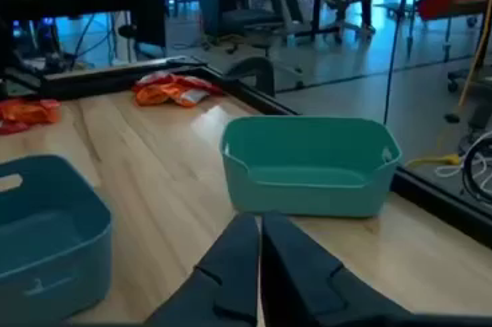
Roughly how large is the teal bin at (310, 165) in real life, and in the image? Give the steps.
Actual span ≈ 13.8 cm
Edge pixels: (225, 163), (395, 169)
Span in the image = √((395 - 225)² + (169 - 163)²) = 170 px
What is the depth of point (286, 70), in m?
3.53
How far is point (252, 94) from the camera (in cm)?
65.3
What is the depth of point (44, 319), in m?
0.28
